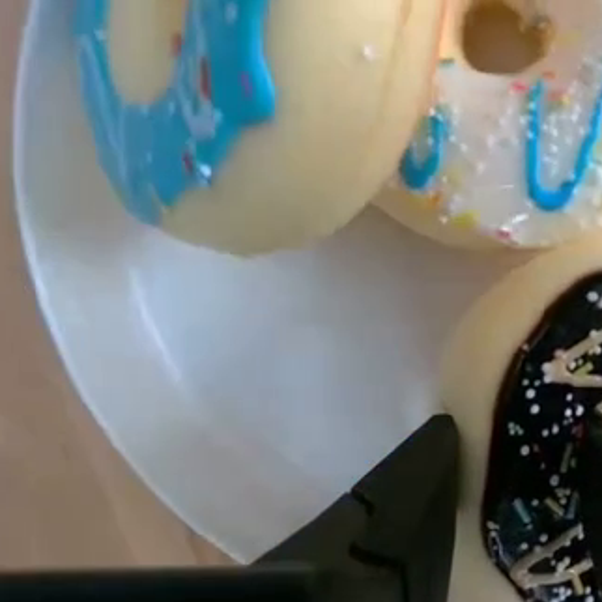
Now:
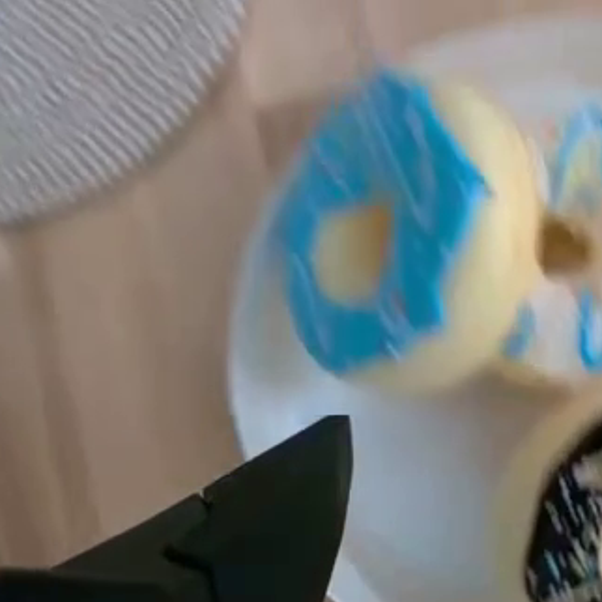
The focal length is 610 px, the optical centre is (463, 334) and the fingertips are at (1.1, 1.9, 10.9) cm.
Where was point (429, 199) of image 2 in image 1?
out of view
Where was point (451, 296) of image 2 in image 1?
[277, 46]
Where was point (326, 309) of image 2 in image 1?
[119, 113]
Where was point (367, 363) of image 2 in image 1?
[182, 198]
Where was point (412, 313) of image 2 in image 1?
[220, 92]
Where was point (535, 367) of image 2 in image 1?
[454, 204]
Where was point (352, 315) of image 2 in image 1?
[151, 117]
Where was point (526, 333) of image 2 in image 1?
[437, 149]
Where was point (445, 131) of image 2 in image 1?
out of view
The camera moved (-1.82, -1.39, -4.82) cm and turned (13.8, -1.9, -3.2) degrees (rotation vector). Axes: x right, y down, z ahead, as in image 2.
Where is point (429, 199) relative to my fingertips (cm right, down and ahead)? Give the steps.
Match in image 1: out of view, so can't triangulate
Depth by eye ~ 14.7 cm
Right of the camera = (x - centre x) * depth / focal length = (429 - 463) * 14.7 / 610 = -0.8 cm
Down from the camera = (y - centre y) * depth / focal length = (199 - 334) * 14.7 / 610 = -3.3 cm
From the fingertips = (right, down, depth) - fingertips = (-0.8, -3.3, 14.7) - (1.1, 1.9, 10.9) = (-1.9, -5.2, 3.8) cm
Is that point where the fingertips would close? no
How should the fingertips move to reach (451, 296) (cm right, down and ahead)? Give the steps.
Match in image 1: (277, 46)
Lens distortion: small
With the camera's turn undone = (277, 46) rotated by (-13.8, 1.9, 3.2) degrees = (324, 204)
Disparity in x = 324 - 451 = -127 px
Pixels from centre = 324 - 463 = -139 px
Depth = (focal length * move right - pixels from centre * move ahead) / disparity = (610 * (-1.82) - (-139) * (-4.82)) / (-127) = (-1110.2 - 669.98) / (-127) = -1780.18 / (-127) = 14.0 cm
Right of the camera = (x - centre x) * depth / focal length = (451 - 463) * 14.0 / 610 = -0.3 cm
Down from the camera = (y - centre y) * depth / focal length = (296 - 334) * 14.0 / 610 = -0.9 cm
From the fingertips = (right, down, depth) - fingertips = (-0.3, -0.9, 14.0) - (1.1, 1.9, 10.9) = (-1.4, -2.8, 3.1) cm
Is that point where the fingertips would close? no
